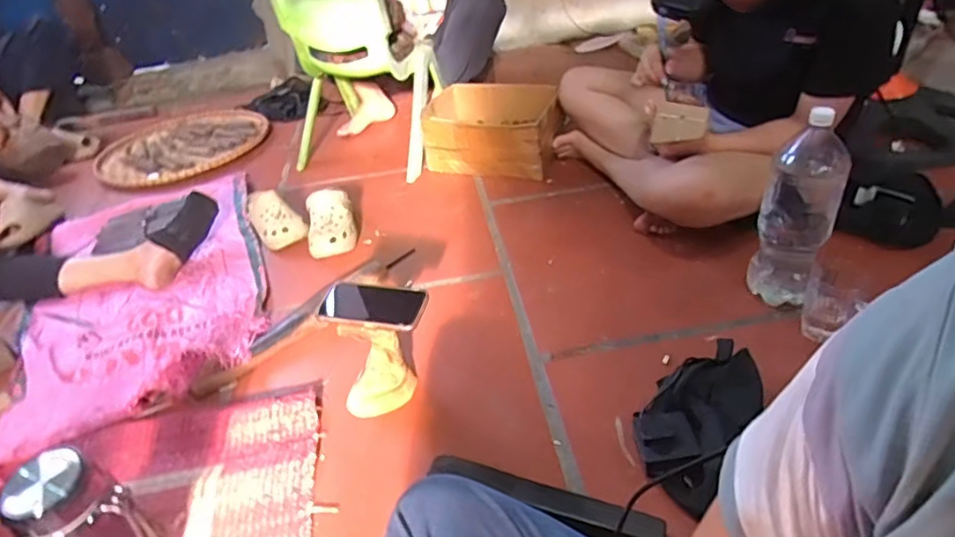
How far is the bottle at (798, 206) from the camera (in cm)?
90.9
